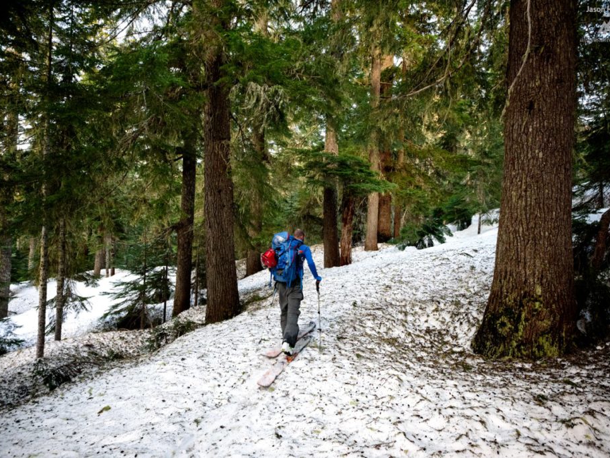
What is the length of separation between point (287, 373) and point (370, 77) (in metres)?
12.2

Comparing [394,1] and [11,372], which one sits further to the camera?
[11,372]

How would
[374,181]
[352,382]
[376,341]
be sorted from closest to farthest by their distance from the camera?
[352,382]
[376,341]
[374,181]

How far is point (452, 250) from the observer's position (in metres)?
8.91

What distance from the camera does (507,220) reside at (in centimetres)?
456

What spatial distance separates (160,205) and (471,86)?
328 inches

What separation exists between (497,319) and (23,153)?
12.1 meters

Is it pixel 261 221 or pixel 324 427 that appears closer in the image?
pixel 324 427

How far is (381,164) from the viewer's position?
541 inches

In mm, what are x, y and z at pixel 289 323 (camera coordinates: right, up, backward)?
(-246, -1545, -5138)

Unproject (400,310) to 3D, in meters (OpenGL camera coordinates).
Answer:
(1.91, -1.63, -6.30)

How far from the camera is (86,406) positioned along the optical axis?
443cm

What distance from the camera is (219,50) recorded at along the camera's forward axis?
7.22 m

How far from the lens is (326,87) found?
808 centimetres

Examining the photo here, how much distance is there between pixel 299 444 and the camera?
3166 millimetres

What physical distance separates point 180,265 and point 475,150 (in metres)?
9.99

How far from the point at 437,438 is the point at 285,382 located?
2.10 metres

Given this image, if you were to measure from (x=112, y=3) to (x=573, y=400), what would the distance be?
989cm

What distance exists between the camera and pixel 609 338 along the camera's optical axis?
4.33 meters

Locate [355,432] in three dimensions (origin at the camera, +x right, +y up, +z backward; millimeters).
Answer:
(524, -2113, -3261)

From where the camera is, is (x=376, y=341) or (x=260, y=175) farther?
(x=260, y=175)

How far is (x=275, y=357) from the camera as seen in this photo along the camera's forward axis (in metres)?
5.20

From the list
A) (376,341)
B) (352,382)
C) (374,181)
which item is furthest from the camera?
(374,181)
